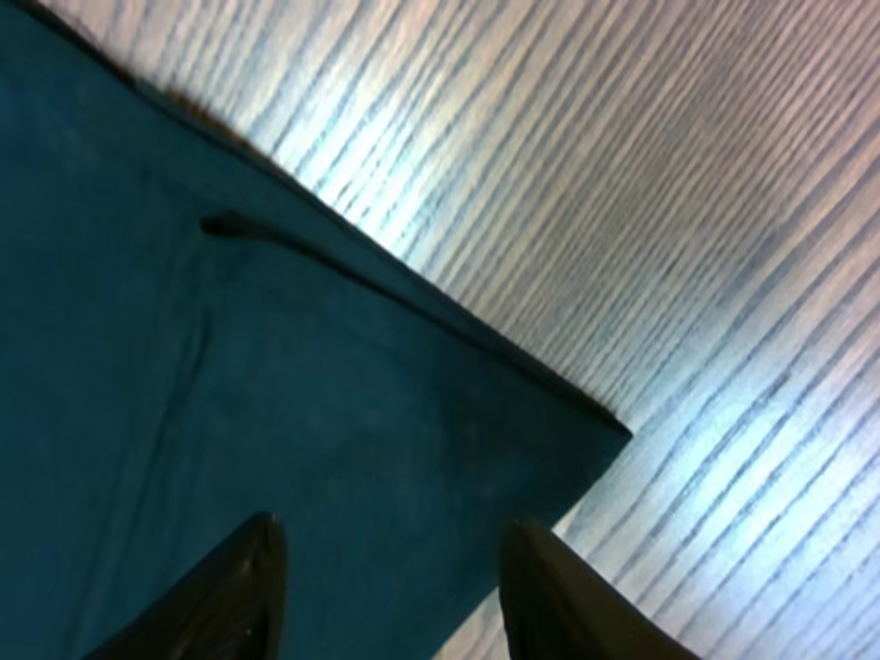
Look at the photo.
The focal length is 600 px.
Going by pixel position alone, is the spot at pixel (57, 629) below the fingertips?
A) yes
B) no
A) yes

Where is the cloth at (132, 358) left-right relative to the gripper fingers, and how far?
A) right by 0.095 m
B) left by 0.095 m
B) left by 0.095 m

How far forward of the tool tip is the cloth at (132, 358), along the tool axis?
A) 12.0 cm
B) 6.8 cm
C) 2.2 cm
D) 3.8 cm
A) 12.0 cm

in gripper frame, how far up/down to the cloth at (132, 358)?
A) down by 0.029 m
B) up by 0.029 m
A) down by 0.029 m

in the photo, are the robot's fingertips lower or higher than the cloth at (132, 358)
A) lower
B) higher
A) lower

